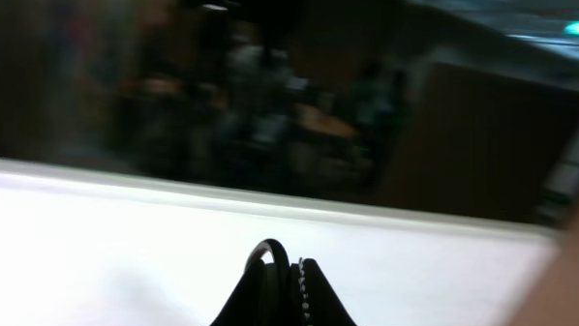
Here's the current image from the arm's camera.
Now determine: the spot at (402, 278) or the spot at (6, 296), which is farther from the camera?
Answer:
The spot at (402, 278) is more distant.
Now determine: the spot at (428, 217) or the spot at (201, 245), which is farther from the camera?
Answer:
The spot at (428, 217) is more distant.
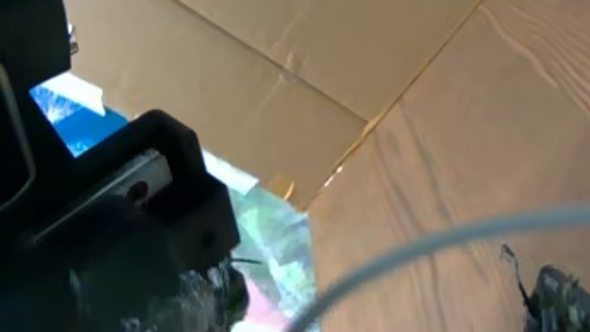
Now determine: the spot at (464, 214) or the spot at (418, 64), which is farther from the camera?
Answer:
The spot at (418, 64) is more distant.
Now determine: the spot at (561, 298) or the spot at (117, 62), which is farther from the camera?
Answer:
The spot at (117, 62) is more distant.
